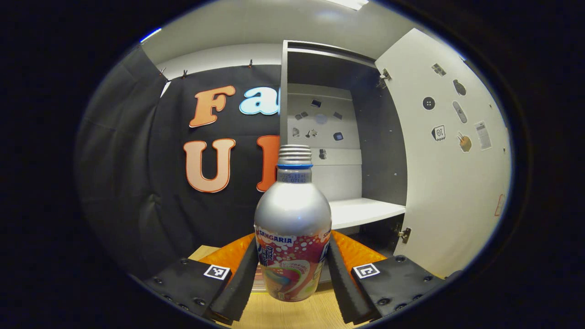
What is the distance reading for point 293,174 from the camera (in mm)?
108

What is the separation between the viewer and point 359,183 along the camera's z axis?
59.3 cm

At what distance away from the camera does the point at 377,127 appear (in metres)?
0.48

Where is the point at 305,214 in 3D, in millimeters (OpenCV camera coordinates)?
(10, 38, 95)

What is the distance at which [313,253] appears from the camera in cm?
9.5

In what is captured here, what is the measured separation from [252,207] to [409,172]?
2.234 ft

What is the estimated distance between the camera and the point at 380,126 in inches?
18.05

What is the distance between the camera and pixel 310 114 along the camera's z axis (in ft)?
1.99

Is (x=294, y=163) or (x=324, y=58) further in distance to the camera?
(x=324, y=58)

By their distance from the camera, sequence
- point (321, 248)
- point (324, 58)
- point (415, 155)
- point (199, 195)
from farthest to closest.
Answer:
point (199, 195)
point (324, 58)
point (415, 155)
point (321, 248)

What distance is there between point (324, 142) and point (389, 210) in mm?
393

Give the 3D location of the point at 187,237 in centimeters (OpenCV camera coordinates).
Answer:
(-67.2, 53.0, 65.5)

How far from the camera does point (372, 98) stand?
471 mm

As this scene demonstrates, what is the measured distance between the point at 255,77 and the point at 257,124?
43.1 centimetres

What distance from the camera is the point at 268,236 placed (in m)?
0.10

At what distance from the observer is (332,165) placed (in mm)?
581

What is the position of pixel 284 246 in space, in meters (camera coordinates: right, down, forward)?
(-0.005, 0.066, 0.091)

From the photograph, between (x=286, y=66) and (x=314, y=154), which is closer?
(x=286, y=66)

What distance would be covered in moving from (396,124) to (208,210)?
3.119 ft

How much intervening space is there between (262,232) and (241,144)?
0.67 metres

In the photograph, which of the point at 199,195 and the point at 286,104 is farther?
the point at 199,195

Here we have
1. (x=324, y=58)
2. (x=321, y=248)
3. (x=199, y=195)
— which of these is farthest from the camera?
(x=199, y=195)

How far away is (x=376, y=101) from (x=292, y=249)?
61.1 centimetres
